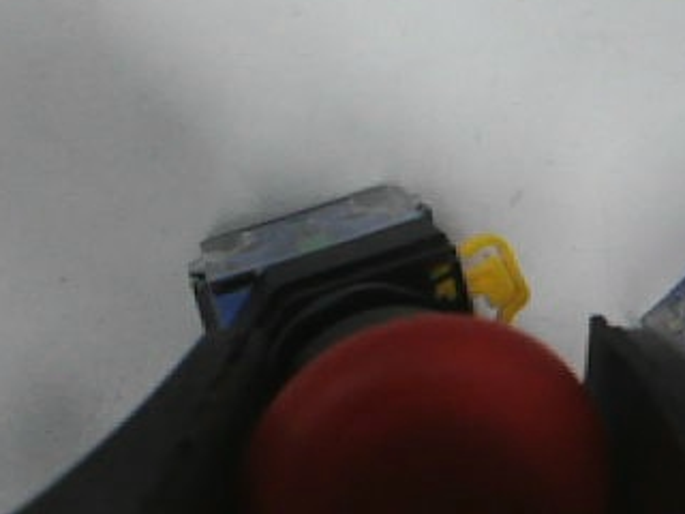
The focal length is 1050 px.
Q: the depth at the spot at pixel column 602, row 71? Reply in plain English.
A: The distance between the camera and the spot at pixel column 602, row 71 comes out to 0.18 m.
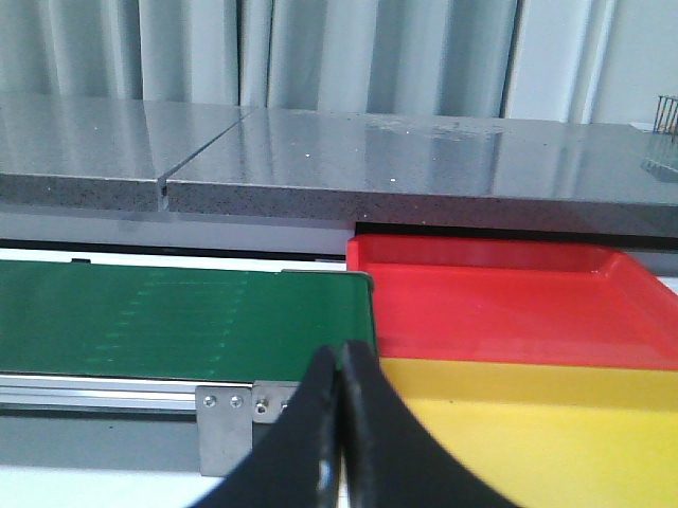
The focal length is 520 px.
Q: the depth at the spot at pixel column 498, row 348? Reply in plain English.
A: The distance between the camera and the spot at pixel column 498, row 348 comes out to 0.47 m.
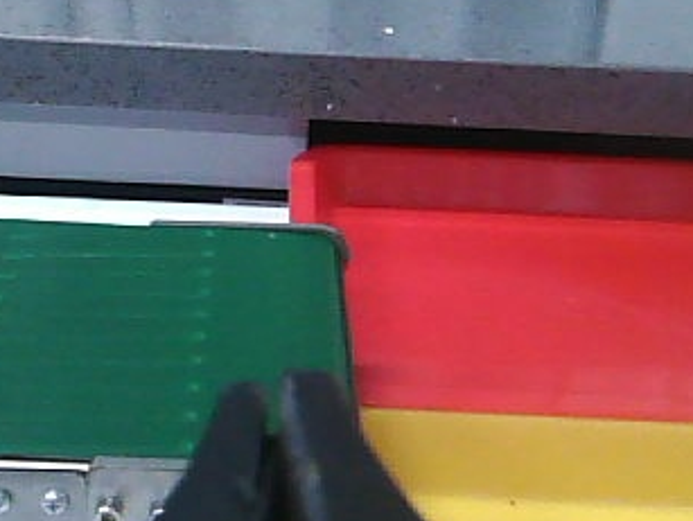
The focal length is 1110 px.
Q: the depth at the spot at pixel column 477, row 384? Reply in plain English.
A: The distance between the camera and the spot at pixel column 477, row 384 comes out to 0.48 m.
